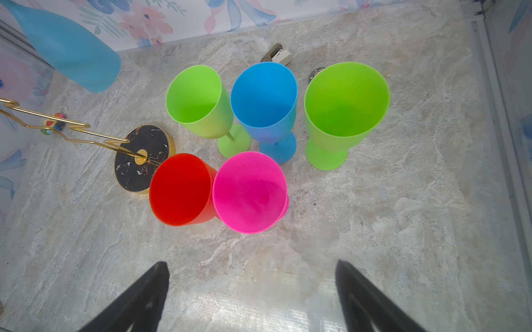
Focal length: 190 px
Q1. So if I just push forward from here, do I pass within 40 millimetres of the blue cup at pixel (265,88)?
A1. No.

Q2. to reach the red cup at pixel (181,203) do the jaws go right?
A2. No.

Q3. In which lateral direction, left or right, does the green cup at pixel (348,92) sit relative to the gripper?
A3. Right.

Q4. What's the approach-axis offset to the blue cup at pixel (265,88) from the fingertips?
A4. 215 millimetres.

Q5. How far away along the pointing direction is the red cup at pixel (181,203) from the gripper fingertips?
A5. 150 millimetres.

